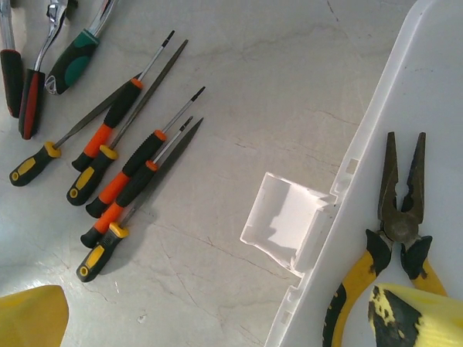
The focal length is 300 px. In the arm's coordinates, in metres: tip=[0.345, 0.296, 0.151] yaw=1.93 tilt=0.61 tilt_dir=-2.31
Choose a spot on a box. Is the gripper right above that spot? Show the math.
Box: pixel (401, 85)
Going straight down, the gripper lands at: (265, 253)
Gap right in the picture ≈ 0.088 m
Gap up in the picture ≈ 0.106 m
Picture right, in the arm's axes = (cos(yaw), sin(yaw)) = (cos(1.93), sin(1.93)) = (-0.352, 0.936)
Picture up, in the arm's axes = (-sin(yaw), cos(yaw)) = (-0.936, -0.352)
Move = gap right × picture right + gap up × picture up = 0.088 × (-0.352, 0.936) + 0.106 × (-0.936, -0.352) = (-0.130, 0.045) m
Goal = tip + move = (0.345, 0.296) + (-0.130, 0.045) = (0.215, 0.341) m
Length of the move = √((-0.130)² + 0.045²) = 0.138 m
Lined up (within 0.02 m)? 0.138 ≥ 0.02, so no
